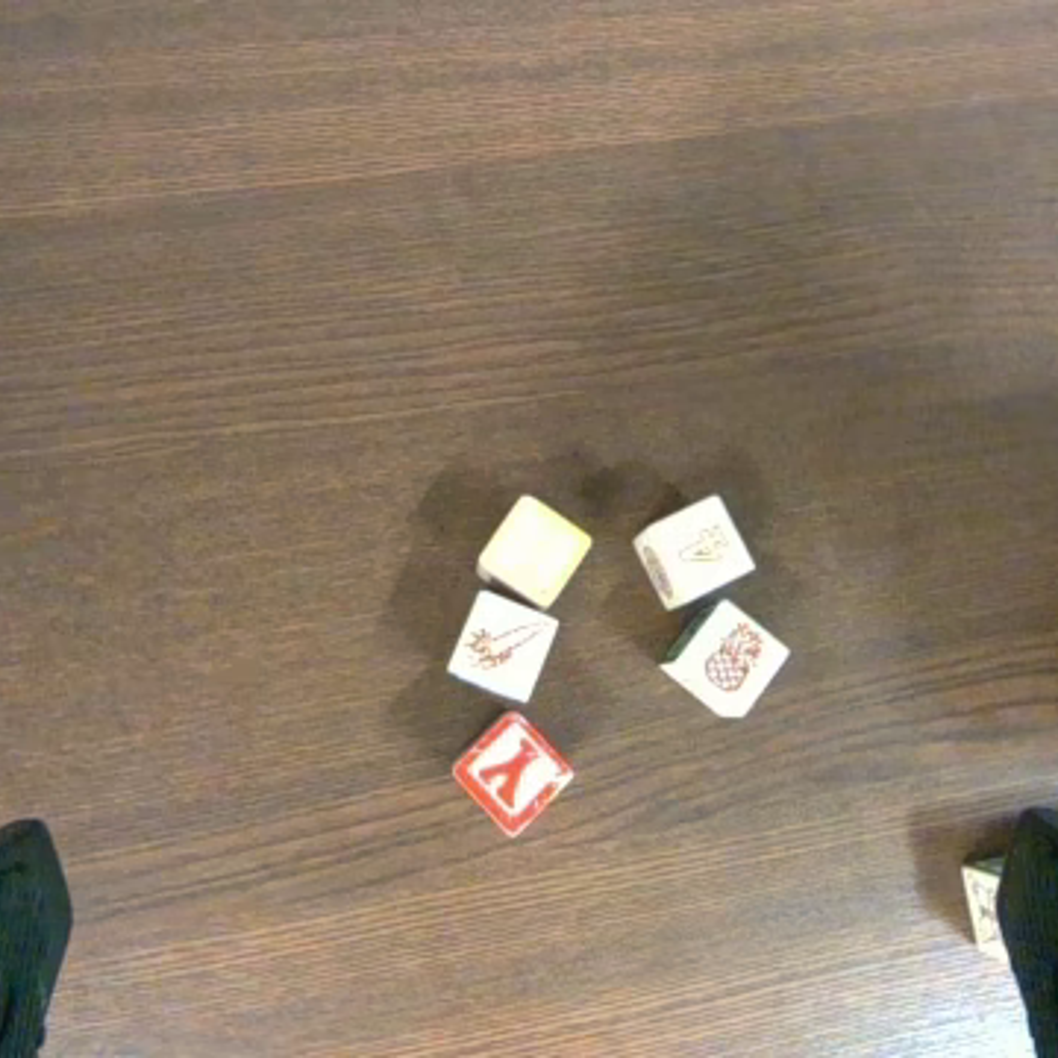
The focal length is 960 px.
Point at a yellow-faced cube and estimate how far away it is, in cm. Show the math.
Location: (533, 553)
Endpoints: (509, 590), (558, 516)
Apparent size = √((558 − 509)² + (590 − 516)²) = 89 px
True size ≈ 3.1 cm
Distance from the camera = focal length × true size ÷ apparent size = 960 × 3.1 ÷ 89 = 33.4 cm
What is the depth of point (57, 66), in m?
0.39
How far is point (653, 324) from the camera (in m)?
0.39
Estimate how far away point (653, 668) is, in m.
0.36
